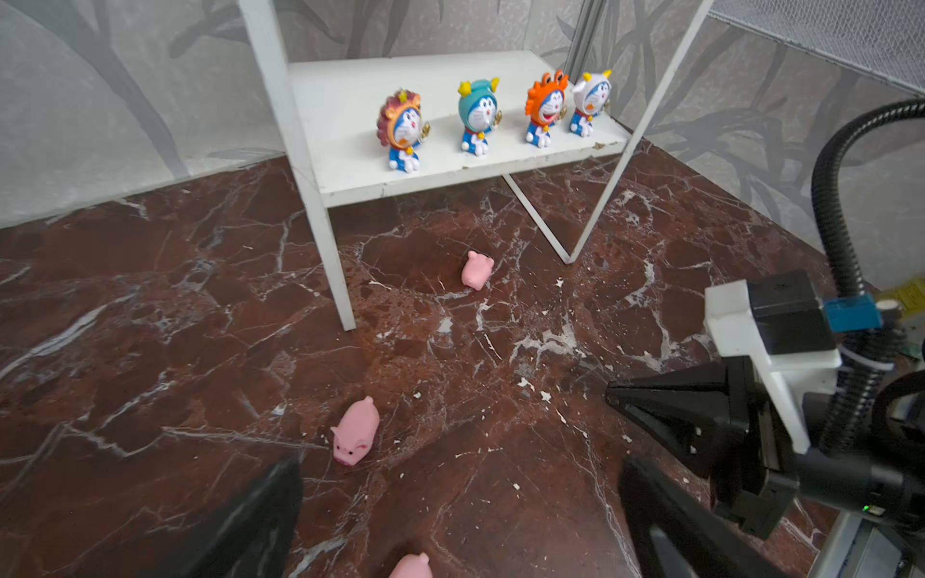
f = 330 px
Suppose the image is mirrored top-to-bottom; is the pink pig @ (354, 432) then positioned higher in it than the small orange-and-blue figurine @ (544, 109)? Yes
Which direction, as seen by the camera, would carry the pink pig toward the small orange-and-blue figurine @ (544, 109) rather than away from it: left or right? Right
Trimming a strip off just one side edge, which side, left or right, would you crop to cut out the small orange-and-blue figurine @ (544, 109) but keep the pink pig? Right
